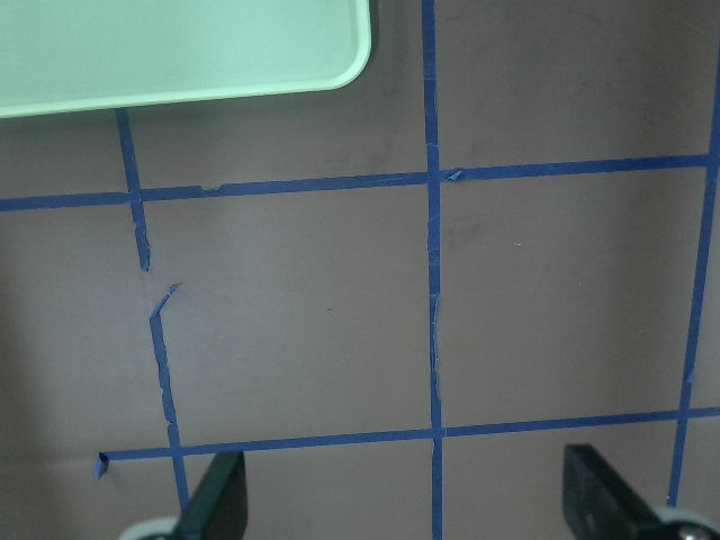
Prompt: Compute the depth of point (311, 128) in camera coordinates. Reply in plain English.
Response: Its depth is about 413 mm.

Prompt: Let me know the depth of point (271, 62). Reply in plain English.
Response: It's 397 mm away.

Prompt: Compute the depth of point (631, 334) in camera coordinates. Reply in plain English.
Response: It's about 472 mm away.

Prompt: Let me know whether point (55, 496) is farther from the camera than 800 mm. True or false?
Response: False

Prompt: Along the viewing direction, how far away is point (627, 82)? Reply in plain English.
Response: Point (627, 82) sits about 413 mm away.

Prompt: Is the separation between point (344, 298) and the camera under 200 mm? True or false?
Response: False

